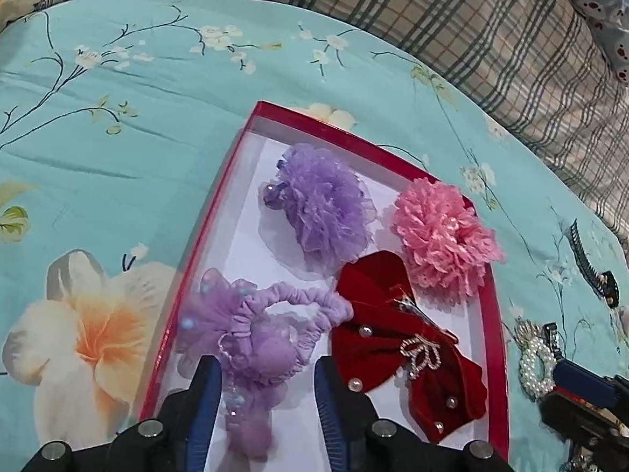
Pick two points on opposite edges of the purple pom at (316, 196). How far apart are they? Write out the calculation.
Real size ≈ 7.7 cm
Opposite edges: (283, 154), (360, 253)
Size in pixels = sqrt((360 - 283)^2 + (253 - 154)^2) = 125 px
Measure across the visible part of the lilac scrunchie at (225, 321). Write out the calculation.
Real size ≈ 5.6 cm
Opposite edges: (183, 306), (292, 375)
Size in pixels = sqrt((292 - 183)^2 + (375 - 306)^2) = 129 px
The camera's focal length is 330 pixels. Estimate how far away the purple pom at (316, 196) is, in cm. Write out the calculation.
Distance = focal length * real size / size in pixels = 330 * 7.7 / 125 = 20.3 cm
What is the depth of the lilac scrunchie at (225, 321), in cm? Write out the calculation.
Distance = focal length * real size / size in pixels = 330 * 5.6 / 129 = 14.3 cm
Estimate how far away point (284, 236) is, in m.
0.204
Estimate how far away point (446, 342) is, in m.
0.176
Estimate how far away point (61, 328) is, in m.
0.135
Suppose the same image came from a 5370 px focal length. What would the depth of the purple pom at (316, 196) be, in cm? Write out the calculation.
Distance = focal length * real size / size in pixels = 5370 * 7.7 / 125 = 330.8 cm
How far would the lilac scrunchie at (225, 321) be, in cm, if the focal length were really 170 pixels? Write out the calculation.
Distance = focal length * real size / size in pixels = 170 * 5.6 / 129 = 7.4 cm
